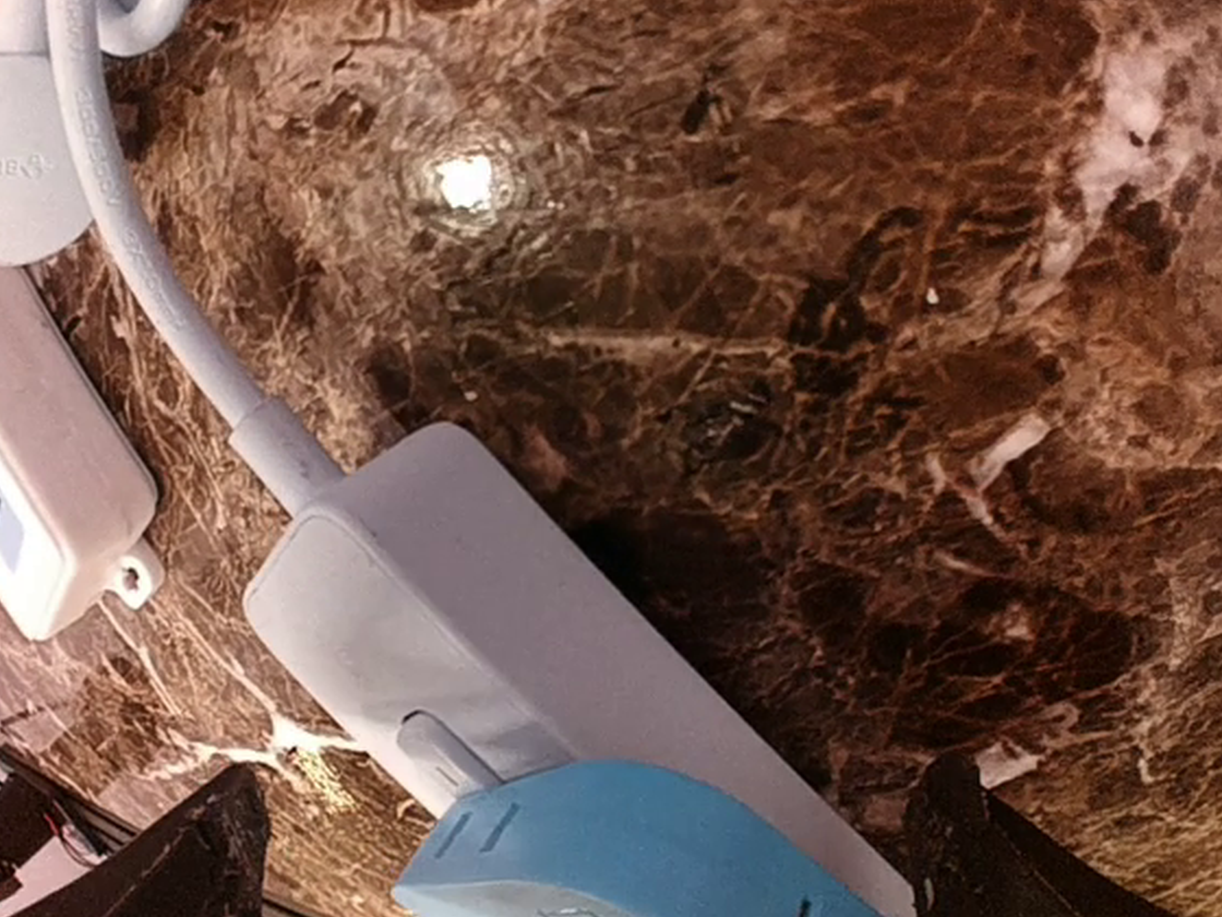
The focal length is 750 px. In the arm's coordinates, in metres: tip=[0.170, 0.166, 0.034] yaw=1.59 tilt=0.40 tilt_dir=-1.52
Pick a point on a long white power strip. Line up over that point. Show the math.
Long white power strip: at (33, 474)
Where the gripper would land: (587, 818)
Error right in the image ~ -0.124 m
Error up in the image ~ 0.027 m
Image right, in the arm's axes = (cos(yaw), sin(yaw)) = (cos(1.59), sin(1.59)) = (-0.019, 1.000)
Image up, in the arm's axes = (-sin(yaw), cos(yaw)) = (-1.000, -0.019)
Move = error right * image right + error up * image up = -0.124 * (-0.019, 1.000) + 0.027 * (-1.000, -0.019) = (-0.025, -0.125) m
Target = tip + move = (0.170, 0.166) + (-0.025, -0.125) = (0.145, 0.041) m
Distance to move = sqrt((-0.025)**2 + (-0.125)**2) = 0.127 m
Lined up before the move (within 0.02 m)? 0.127 >= 0.02, so no
